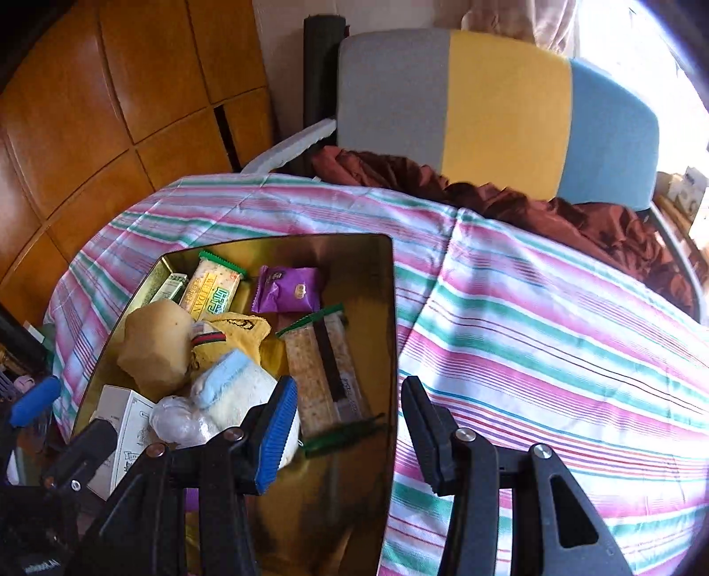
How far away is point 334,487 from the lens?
0.522 ft

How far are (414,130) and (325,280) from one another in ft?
2.355

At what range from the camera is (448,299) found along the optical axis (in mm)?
253

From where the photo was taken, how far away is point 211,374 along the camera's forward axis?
140mm

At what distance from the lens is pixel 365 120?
74.8 cm

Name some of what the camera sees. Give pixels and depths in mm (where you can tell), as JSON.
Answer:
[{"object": "gold tin", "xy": [392, 355]}, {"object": "whole cracker pack", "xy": [326, 370], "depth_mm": 191}]

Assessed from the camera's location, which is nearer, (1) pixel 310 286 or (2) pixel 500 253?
(1) pixel 310 286

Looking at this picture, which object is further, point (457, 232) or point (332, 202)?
point (332, 202)

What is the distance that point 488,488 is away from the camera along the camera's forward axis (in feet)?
0.175

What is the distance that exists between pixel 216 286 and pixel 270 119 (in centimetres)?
125.5

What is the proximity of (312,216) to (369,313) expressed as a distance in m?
0.185

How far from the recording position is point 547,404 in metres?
0.171

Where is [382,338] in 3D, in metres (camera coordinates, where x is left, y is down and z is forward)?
(-0.029, 0.025, 0.227)

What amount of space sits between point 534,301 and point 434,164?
0.689 metres

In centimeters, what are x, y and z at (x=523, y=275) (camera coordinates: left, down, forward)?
(-19.5, -3.7, 25.6)

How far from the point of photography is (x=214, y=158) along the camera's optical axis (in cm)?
91.4

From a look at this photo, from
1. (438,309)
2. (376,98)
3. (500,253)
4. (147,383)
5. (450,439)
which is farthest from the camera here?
(376,98)

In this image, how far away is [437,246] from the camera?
0.957ft
